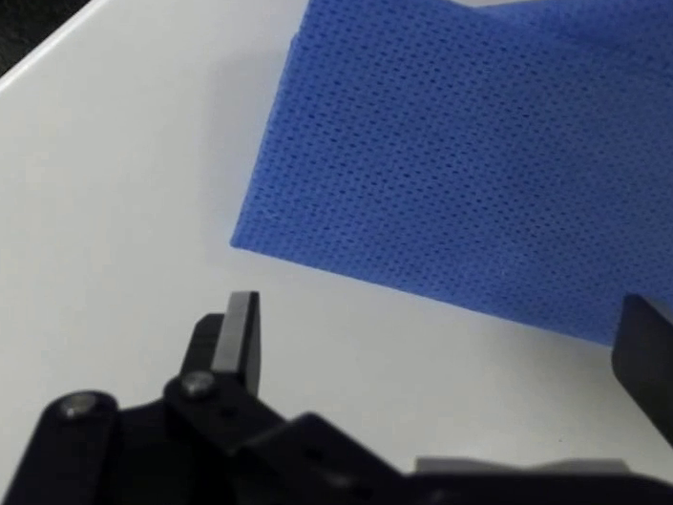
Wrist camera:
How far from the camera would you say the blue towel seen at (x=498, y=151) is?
It's about 257 mm away.

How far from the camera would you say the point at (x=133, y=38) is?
It's about 236 mm away.

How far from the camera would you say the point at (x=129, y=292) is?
It's about 272 mm away.

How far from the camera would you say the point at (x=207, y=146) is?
It's about 254 mm away.

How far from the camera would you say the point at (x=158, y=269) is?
It's about 270 mm away.

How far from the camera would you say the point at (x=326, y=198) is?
It's about 253 mm away.

